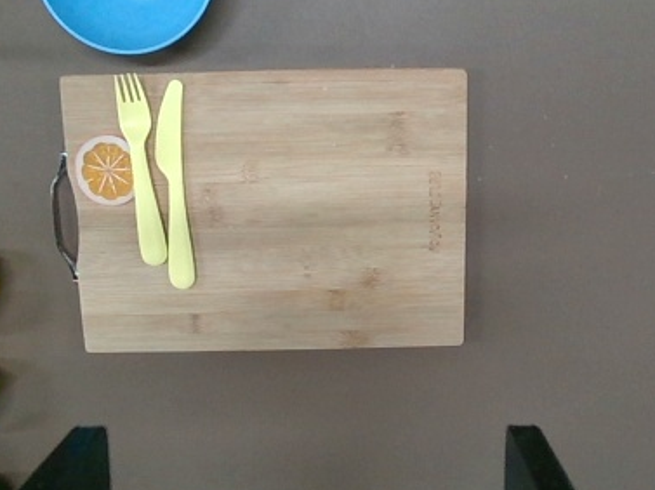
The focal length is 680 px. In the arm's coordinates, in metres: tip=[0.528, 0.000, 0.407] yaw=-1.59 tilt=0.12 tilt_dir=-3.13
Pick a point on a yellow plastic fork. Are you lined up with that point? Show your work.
Yellow plastic fork: at (134, 119)
Where the gripper would land: (336, 162)
Gap right in the image ~ -0.161 m
Gap up in the image ~ 0.040 m
Image right, in the arm's axes = (cos(yaw), sin(yaw)) = (cos(-1.59), sin(-1.59)) = (-0.019, -1.000)
Image up, in the arm's axes = (-sin(yaw), cos(yaw)) = (1.000, -0.019)
Move = gap right * image right + gap up * image up = -0.161 * (-0.019, -1.000) + 0.040 * (1.000, -0.019) = (0.043, 0.160) m
Target = tip + move = (0.528, 0.000) + (0.043, 0.160) = (0.571, 0.160) m
Length of the move = sqrt(0.043**2 + 0.160**2) = 0.166 m
Lined up (within 0.02 m)? 0.166 >= 0.02, so no
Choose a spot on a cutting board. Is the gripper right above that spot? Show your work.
Cutting board: at (324, 174)
Where the gripper would land: (336, 162)
Gap right in the image ~ -0.011 m
Gap up in the image ~ -0.010 m
Image right, in the arm's axes = (cos(yaw), sin(yaw)) = (cos(-1.59), sin(-1.59)) = (-0.019, -1.000)
Image up, in the arm's axes = (-sin(yaw), cos(yaw)) = (1.000, -0.019)
Move = gap right * image right + gap up * image up = -0.011 * (-0.019, -1.000) + (-0.010) * (1.000, -0.019) = (-0.010, 0.011) m
Target = tip + move = (0.528, 0.000) + (-0.010, 0.011) = (0.518, 0.011) m
Length of the move = sqrt((-0.010)**2 + 0.011**2) = 0.015 m
Lined up (within 0.02 m)? 0.015 < 0.02, so yes
